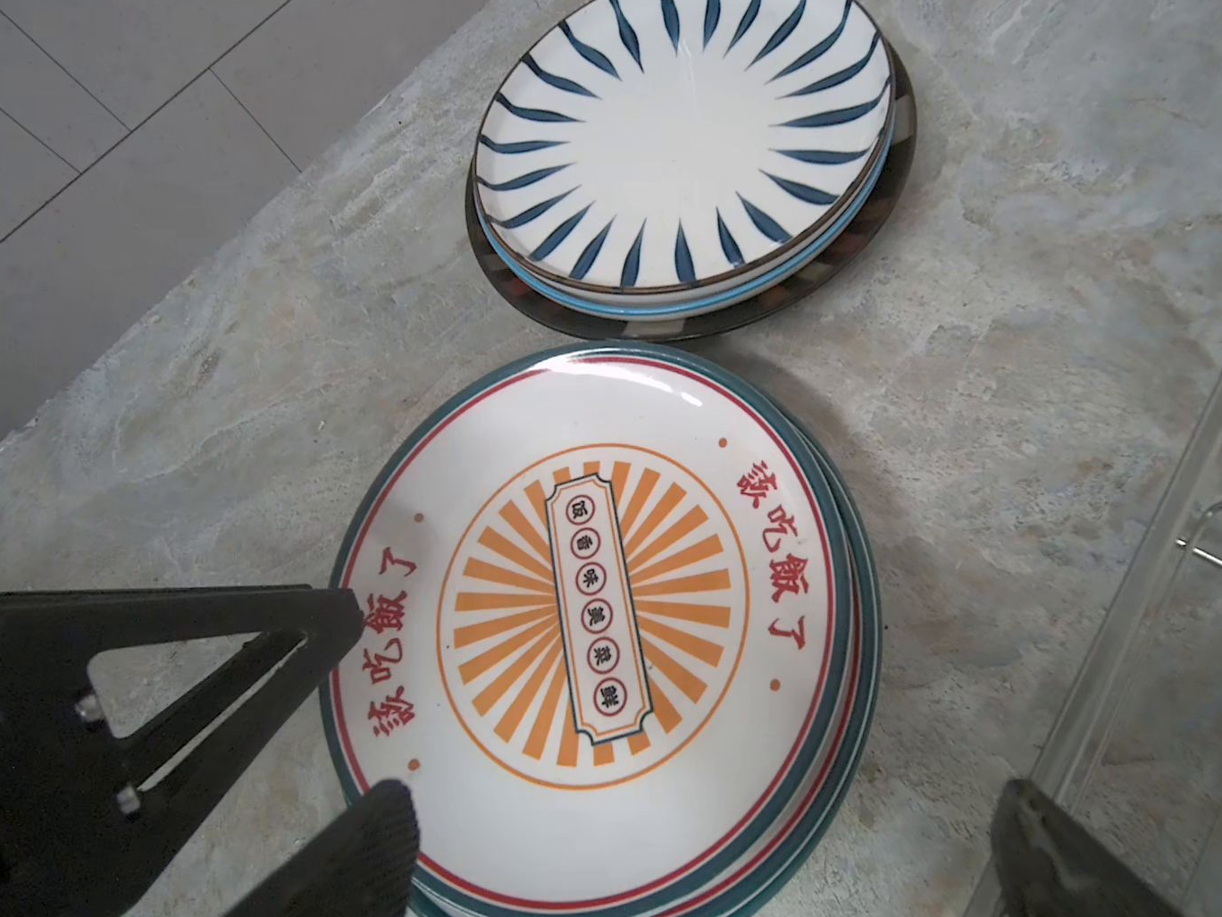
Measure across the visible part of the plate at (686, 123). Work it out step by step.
Actual size ≈ 20.2 cm
Edge pixels: (480, 203), (886, 54)
Size in pixels = √((886 - 480)² + (203 - 54)²) = 432 px
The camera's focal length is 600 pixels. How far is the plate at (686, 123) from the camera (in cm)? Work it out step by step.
Depth = focal length × actual size / size in pixels = 600 × 20.2 / 432 = 28.1 cm
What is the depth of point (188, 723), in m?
0.180
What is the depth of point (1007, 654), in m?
0.209
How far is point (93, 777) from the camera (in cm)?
13.3
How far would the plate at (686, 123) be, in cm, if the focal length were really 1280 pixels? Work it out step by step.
Depth = focal length × actual size / size in pixels = 1280 × 20.2 / 432 = 59.9 cm
